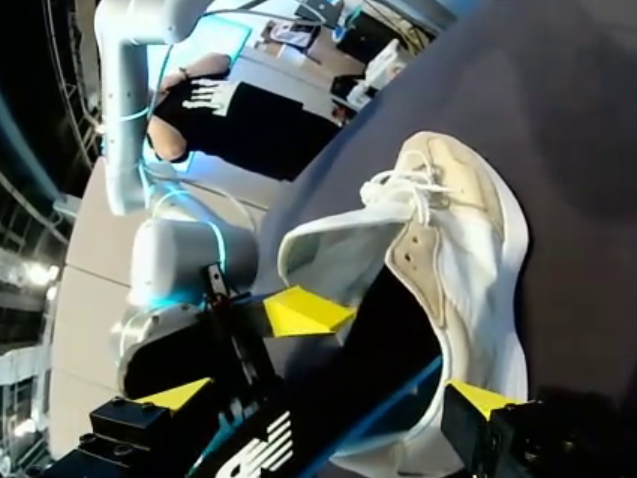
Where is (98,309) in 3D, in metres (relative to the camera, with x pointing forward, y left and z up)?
(1.795, 1.554, -0.454)

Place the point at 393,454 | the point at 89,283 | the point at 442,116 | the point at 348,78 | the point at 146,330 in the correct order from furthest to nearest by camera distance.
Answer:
the point at 348,78 > the point at 89,283 > the point at 442,116 > the point at 146,330 > the point at 393,454

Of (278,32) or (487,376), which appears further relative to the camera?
(278,32)

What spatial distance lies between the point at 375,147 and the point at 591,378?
43.8 centimetres

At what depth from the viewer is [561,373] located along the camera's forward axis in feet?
0.452

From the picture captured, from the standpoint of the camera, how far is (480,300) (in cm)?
15.3

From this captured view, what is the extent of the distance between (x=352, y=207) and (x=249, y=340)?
0.327 metres

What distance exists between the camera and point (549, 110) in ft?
0.664

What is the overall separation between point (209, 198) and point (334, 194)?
1791 millimetres

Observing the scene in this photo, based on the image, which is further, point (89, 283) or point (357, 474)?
point (89, 283)

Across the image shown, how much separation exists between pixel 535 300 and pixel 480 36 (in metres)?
0.346

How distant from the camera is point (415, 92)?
0.425 m

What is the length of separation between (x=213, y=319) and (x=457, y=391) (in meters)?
0.162

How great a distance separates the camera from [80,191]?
5600 mm

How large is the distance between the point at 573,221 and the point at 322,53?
309.5 centimetres

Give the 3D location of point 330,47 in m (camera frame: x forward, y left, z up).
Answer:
(2.625, -0.096, 1.835)

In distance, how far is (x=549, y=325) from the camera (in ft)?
0.522

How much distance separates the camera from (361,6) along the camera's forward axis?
2.149m

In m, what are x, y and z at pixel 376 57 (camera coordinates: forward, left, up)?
(2.261, -0.458, 1.494)

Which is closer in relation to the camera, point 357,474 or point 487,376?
point 487,376

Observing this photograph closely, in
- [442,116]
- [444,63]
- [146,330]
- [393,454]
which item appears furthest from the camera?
[444,63]

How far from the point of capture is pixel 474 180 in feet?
0.624

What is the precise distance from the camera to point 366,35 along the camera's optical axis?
218.2cm
